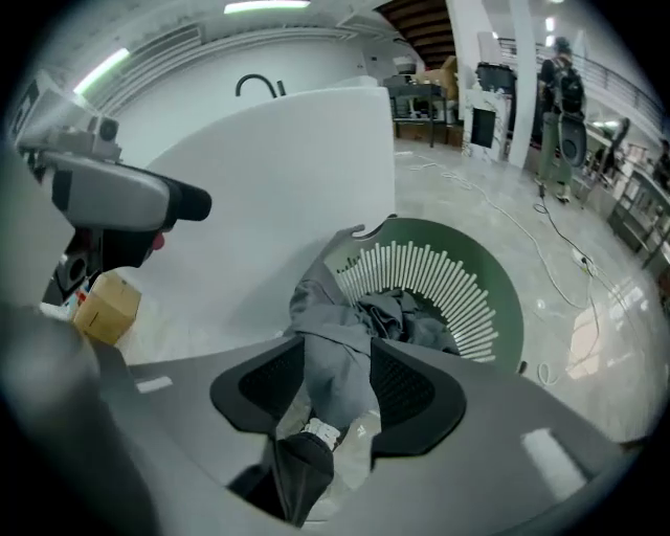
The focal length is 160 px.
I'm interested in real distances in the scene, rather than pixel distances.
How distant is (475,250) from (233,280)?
0.502m

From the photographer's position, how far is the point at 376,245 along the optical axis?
365mm

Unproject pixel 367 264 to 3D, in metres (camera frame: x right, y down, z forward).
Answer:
(0.084, 0.002, 0.399)

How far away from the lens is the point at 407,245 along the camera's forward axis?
354 mm

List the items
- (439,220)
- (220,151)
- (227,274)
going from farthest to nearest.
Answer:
1. (439,220)
2. (227,274)
3. (220,151)

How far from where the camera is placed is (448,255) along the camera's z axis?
302 mm

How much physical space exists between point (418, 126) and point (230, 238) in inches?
117.30

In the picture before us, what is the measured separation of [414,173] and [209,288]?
57.90 inches

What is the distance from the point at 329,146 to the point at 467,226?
77.4 centimetres

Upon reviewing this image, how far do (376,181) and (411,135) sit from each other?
270.4cm

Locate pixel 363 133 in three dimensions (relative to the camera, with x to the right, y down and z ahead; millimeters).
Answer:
(61, -277, 279)

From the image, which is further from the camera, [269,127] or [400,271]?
[400,271]

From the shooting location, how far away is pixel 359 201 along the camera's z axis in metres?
0.383

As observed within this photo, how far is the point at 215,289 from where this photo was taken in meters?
0.307

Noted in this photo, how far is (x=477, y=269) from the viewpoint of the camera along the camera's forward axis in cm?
24.3

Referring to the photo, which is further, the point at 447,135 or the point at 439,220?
the point at 447,135

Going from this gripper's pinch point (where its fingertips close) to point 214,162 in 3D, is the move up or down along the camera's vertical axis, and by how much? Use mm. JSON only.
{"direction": "up", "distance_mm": 205}

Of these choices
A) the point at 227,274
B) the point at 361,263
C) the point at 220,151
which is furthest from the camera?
the point at 361,263

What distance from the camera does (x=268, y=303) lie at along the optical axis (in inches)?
16.46

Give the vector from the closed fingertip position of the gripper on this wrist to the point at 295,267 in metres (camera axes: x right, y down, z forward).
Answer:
(-0.094, -0.043, 0.292)

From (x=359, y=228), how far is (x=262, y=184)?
0.204 meters

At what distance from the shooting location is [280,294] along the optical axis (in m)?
0.424

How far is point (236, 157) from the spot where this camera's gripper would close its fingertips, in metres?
0.276

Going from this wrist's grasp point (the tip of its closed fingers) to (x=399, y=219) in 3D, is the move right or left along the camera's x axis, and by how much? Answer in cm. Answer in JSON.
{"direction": "right", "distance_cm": 14.3}

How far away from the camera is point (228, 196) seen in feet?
0.730

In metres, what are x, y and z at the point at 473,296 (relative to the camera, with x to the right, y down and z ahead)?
(0.284, 0.068, 0.260)

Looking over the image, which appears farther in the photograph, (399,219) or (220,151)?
(399,219)
